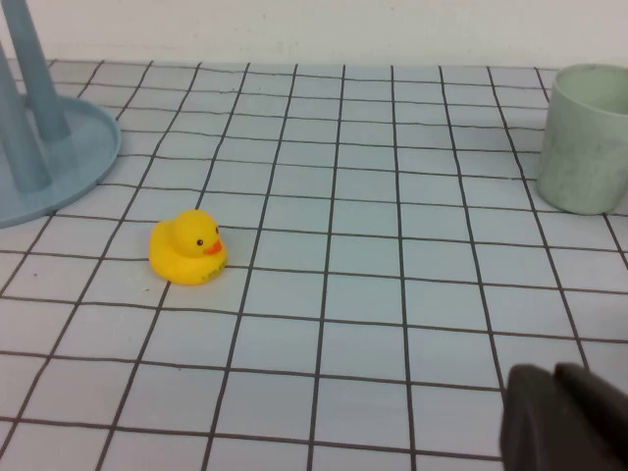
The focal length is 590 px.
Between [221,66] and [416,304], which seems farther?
[221,66]

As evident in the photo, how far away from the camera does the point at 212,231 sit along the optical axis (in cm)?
32.7

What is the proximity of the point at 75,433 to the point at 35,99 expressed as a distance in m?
0.252

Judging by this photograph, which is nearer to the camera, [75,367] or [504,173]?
[75,367]

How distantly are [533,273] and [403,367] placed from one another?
11.1 cm

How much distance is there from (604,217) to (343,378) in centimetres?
22.2

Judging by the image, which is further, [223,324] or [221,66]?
[221,66]

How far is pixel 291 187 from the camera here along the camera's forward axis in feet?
1.352

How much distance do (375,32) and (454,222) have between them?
0.753ft

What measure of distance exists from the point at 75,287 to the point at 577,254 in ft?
0.982

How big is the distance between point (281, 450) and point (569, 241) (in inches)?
9.08

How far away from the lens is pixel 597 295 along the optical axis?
344 millimetres

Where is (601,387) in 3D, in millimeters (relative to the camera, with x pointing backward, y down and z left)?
(-102, 24, -50)

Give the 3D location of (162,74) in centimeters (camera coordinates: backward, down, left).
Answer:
(-53.1, -15.1, 12.8)

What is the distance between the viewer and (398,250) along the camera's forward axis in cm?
36.8

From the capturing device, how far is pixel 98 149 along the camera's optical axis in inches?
17.09

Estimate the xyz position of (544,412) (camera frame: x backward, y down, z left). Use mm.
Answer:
(-93, 26, -37)

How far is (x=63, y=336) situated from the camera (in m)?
0.309

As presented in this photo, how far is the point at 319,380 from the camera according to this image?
0.966ft

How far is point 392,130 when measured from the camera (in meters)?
0.473

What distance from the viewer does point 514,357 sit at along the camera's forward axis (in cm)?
30.9
